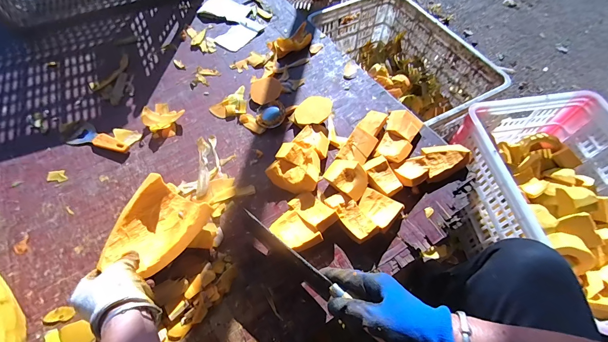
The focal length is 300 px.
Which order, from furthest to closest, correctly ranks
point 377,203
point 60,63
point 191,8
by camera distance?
point 191,8
point 60,63
point 377,203

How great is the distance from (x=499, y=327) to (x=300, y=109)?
481mm

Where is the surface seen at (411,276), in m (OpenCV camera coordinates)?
(0.294, 0.288, 0.819)

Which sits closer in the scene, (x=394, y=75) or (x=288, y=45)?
(x=288, y=45)

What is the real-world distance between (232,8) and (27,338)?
835 mm

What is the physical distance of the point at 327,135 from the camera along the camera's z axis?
61.2 centimetres

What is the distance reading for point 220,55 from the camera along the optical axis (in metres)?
0.752

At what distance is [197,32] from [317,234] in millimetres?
645

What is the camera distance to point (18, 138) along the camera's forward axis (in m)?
0.623

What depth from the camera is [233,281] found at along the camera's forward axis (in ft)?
1.542

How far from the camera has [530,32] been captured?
127.1 cm

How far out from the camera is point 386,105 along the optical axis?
0.661 metres

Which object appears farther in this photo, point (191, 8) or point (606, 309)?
point (191, 8)

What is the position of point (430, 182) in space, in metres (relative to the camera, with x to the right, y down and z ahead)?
(0.234, 0.022, 0.555)

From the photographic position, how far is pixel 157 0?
0.871m

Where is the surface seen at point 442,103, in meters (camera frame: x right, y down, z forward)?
(0.467, -0.228, 1.011)

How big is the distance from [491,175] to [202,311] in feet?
2.207

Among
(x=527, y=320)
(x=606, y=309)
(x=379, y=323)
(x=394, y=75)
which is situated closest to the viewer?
(x=379, y=323)

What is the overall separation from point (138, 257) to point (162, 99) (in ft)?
1.285

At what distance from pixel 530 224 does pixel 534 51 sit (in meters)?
0.990

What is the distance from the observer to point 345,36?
3.563 feet

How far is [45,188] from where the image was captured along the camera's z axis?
1.838 ft
